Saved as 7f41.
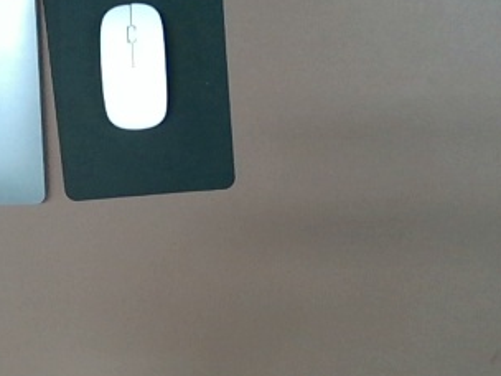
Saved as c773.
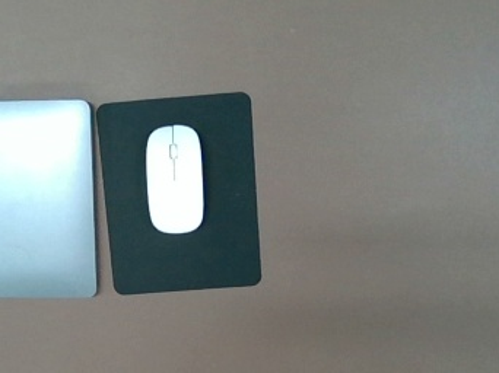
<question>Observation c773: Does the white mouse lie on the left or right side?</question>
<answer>left</answer>
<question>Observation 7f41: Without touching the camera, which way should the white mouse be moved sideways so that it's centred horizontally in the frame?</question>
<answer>right</answer>
